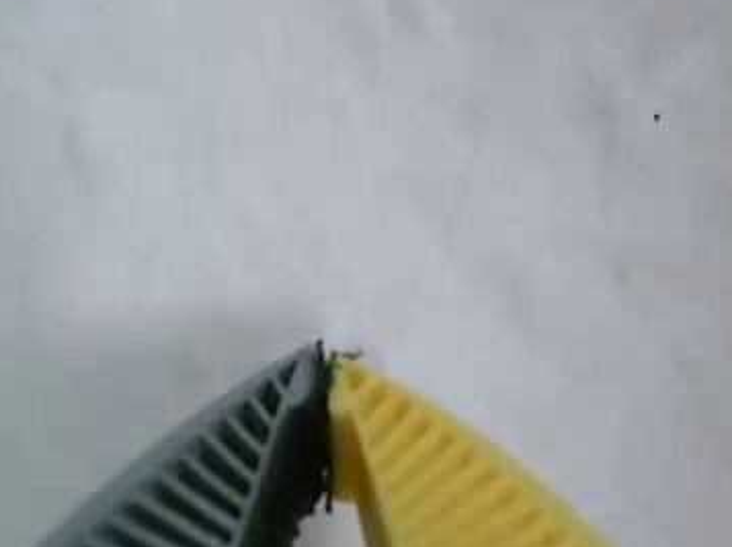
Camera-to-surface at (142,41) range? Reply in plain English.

Maybe 137 mm.

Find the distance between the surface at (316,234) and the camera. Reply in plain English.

Maybe 135 mm.

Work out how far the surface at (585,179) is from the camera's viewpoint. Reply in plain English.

It's roughly 132 mm from the lens.

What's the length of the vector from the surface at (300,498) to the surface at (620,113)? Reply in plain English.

I'd say 69 mm.

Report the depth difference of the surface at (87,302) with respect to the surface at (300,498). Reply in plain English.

26 mm, approximately.

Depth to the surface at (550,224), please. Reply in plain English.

Close to 132 mm.

